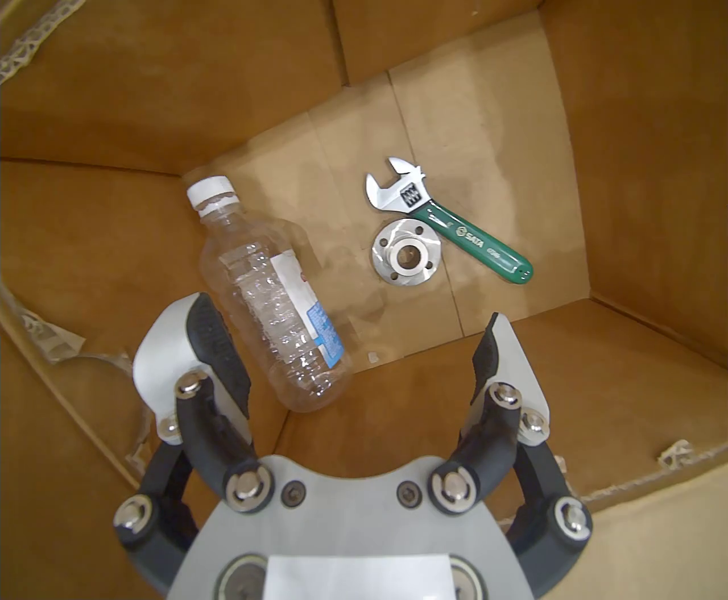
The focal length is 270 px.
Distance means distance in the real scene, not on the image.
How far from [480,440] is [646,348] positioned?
0.599 feet

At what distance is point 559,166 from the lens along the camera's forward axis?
0.664 ft

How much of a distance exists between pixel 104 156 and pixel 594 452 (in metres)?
0.305

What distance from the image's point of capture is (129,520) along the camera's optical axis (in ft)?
0.203

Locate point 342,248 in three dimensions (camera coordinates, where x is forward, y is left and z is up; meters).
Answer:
(0.234, 0.010, 0.047)

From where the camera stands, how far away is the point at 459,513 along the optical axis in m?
0.055

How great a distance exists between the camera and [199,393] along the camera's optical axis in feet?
0.244

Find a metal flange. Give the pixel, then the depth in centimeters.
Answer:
(406, 253), 22.7 centimeters

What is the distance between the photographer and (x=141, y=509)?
0.063 metres

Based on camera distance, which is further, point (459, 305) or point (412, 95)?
point (459, 305)

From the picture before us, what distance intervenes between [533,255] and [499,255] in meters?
0.040

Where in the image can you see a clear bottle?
[273,306]

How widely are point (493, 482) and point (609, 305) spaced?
22.8 centimetres

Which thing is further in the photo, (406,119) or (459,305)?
(459,305)

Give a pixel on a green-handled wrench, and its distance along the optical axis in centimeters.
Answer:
[455, 230], 21.1 centimeters

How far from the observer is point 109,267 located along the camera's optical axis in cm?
13.9

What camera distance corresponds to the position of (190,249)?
203mm

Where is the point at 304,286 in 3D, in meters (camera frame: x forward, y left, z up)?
(0.198, 0.036, 0.012)

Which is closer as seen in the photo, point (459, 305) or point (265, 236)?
point (265, 236)

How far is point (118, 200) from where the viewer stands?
0.156 m
